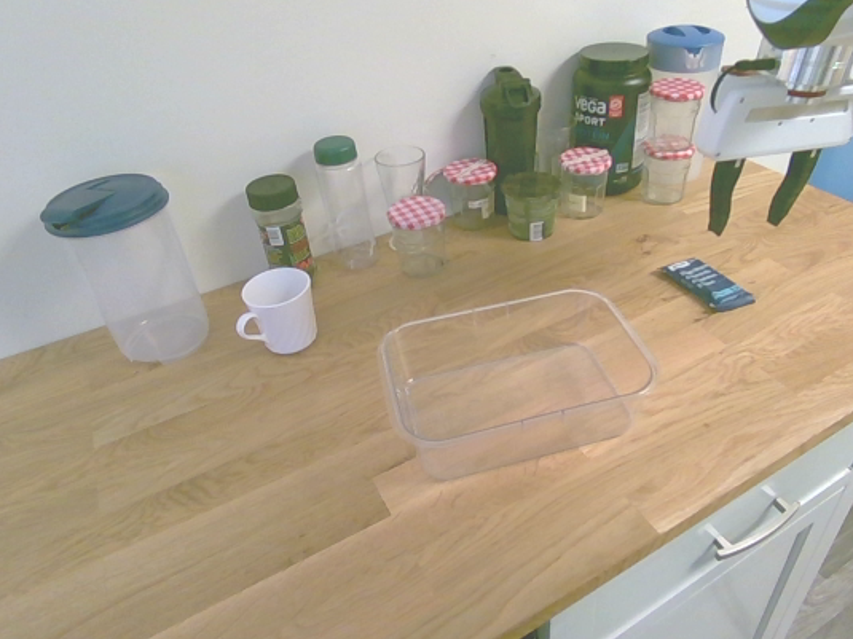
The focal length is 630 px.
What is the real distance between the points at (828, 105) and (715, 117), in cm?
13.9
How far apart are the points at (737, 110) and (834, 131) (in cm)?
14.8
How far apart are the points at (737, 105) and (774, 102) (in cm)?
4.9
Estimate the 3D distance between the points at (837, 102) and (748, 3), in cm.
21.9
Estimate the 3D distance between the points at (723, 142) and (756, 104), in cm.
4.7
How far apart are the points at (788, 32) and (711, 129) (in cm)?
14.3
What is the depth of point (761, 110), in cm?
62.4
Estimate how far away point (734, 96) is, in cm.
60.1
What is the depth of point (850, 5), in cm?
45.3
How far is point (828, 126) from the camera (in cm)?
66.6
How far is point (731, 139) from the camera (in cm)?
62.7
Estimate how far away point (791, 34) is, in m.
0.49
